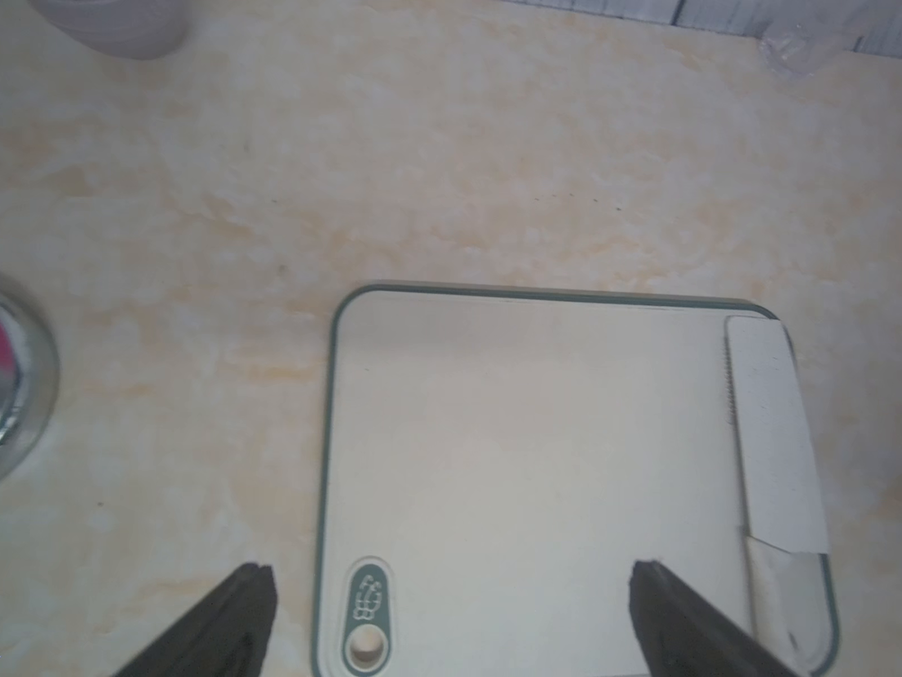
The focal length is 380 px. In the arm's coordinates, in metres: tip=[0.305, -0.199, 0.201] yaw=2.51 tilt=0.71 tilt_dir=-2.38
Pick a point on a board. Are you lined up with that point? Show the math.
Board: at (530, 469)
Going straight down, the gripper lands at: (394, 480)
Offset right in the image ≈ 0.102 m
Offset up in the image ≈ 0.006 m
Image right, in the arm's axes = (cos(yaw), sin(yaw)) = (cos(2.51), sin(2.51)) = (-0.807, 0.590)
Image up, in the arm's axes = (-sin(yaw), cos(yaw)) = (-0.590, -0.807)
Move = offset right × image right + offset up × image up = 0.102 × (-0.807, 0.590) + 0.006 × (-0.590, -0.807) = (-0.086, 0.055) m
Goal = tip + move = (0.305, -0.199) + (-0.086, 0.055) = (0.219, -0.144) m
Length of the move = √((-0.086)² + 0.055²) = 0.102 m
Lined up (within 0.02 m)? 0.102 ≥ 0.02, so no
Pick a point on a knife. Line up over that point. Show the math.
Knife: at (769, 427)
Going straight down, the gripper lands at: (394, 480)
Offset right in the image ≈ 0.317 m
Offset up in the image ≈ 0.035 m
Image right, in the arm's axes = (cos(yaw), sin(yaw)) = (cos(2.51), sin(2.51)) = (-0.807, 0.590)
Image up, in the arm's axes = (-sin(yaw), cos(yaw)) = (-0.590, -0.807)
Move = offset right × image right + offset up × image up = 0.317 × (-0.807, 0.590) + 0.035 × (-0.590, -0.807) = (-0.276, 0.159) m
Goal = tip + move = (0.305, -0.199) + (-0.276, 0.159) = (0.029, -0.040) m
Length of the move = √((-0.276)² + 0.159²) = 0.319 m
Lined up before the move (within 0.02 m)? 0.319 ≥ 0.02, so no
